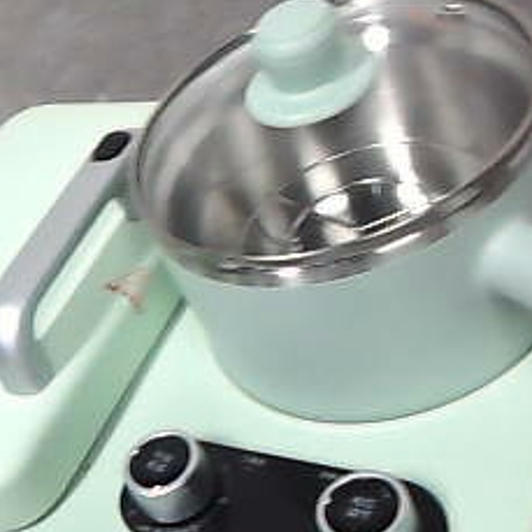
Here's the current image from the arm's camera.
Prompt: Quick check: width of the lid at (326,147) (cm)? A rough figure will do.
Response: That'd be about 10cm.

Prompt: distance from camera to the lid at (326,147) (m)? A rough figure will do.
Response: The depth is 0.38m.

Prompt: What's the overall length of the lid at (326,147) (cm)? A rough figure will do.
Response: I make the lid at (326,147) about 15cm.

